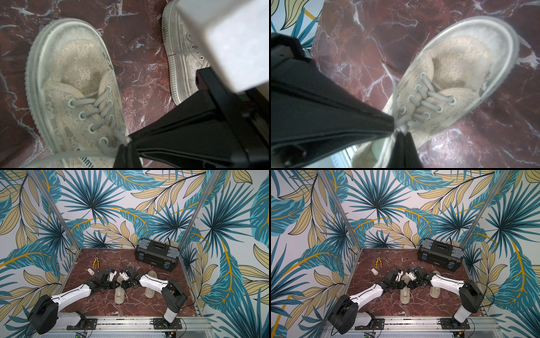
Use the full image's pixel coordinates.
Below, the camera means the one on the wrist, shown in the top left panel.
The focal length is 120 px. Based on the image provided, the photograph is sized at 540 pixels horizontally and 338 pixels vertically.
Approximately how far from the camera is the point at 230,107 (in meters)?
0.082

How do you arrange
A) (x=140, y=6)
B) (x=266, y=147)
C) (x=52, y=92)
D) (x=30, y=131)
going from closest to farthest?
(x=266, y=147)
(x=52, y=92)
(x=30, y=131)
(x=140, y=6)

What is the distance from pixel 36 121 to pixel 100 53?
9.2 centimetres

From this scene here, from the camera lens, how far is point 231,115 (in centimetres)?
7.8

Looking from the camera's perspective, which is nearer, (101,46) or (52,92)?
(52,92)

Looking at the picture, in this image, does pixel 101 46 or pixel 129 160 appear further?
pixel 101 46

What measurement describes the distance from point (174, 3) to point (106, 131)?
301mm

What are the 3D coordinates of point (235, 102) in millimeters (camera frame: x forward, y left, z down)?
(84, -67, 11)

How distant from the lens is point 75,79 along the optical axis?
5.20 inches

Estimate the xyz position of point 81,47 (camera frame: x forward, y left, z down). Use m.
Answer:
(0.124, 0.058, -0.038)

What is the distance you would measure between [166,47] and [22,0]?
0.271 m

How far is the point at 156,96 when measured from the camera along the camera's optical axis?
0.885ft

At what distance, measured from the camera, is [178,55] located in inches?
11.11

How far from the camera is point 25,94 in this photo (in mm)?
125

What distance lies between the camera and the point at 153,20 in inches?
11.30

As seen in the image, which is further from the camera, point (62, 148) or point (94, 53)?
point (94, 53)

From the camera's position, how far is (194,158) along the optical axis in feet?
0.264

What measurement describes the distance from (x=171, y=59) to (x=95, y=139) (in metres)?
0.250

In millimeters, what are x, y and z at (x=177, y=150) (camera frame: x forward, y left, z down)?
(83, -29, 42)

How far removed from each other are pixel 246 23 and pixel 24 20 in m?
0.193

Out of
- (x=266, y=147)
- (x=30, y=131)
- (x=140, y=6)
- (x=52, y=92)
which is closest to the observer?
(x=266, y=147)

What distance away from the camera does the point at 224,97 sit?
0.286ft

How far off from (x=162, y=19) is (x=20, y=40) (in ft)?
0.916
